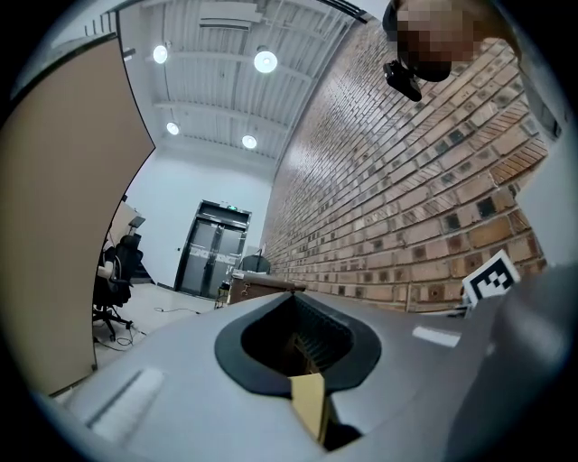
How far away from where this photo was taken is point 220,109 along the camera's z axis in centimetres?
349.6

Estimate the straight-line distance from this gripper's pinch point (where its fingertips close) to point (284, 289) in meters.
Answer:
0.66

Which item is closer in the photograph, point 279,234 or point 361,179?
point 361,179

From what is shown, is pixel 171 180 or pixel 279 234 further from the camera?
pixel 171 180

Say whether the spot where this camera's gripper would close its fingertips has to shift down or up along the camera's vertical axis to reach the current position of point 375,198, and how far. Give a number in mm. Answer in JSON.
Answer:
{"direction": "up", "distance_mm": 195}

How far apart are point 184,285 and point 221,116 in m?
6.04

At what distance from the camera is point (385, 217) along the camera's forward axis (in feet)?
1.57

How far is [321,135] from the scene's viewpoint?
142.2 cm

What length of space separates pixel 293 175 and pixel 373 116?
1731mm

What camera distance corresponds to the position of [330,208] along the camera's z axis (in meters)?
0.90

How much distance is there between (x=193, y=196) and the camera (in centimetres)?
429.1

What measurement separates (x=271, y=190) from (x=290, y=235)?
13.946 ft

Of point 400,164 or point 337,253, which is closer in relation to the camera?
point 400,164

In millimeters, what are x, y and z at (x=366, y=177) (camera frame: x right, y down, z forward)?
(394, -269, 624)

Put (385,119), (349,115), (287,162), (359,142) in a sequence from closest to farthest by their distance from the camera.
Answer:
(385,119), (359,142), (349,115), (287,162)

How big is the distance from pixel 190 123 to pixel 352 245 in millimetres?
6953

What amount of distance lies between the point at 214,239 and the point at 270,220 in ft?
7.46

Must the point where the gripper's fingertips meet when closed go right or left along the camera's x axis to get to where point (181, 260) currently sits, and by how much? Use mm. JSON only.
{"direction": "left", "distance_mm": 3513}

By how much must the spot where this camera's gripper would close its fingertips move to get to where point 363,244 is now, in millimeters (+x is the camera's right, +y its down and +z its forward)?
(320, 17, 451)

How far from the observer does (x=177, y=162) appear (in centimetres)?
425.1

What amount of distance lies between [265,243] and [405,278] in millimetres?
3389

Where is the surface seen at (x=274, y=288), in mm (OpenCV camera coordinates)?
(-84, 319, 696)

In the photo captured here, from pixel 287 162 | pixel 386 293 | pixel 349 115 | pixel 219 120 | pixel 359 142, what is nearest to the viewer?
pixel 386 293

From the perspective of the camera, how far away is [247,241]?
15.201 feet

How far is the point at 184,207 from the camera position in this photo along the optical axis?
13.398ft

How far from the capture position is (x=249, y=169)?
5365mm

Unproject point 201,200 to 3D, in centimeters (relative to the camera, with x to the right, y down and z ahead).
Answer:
(-316.6, -103.3, 436.7)
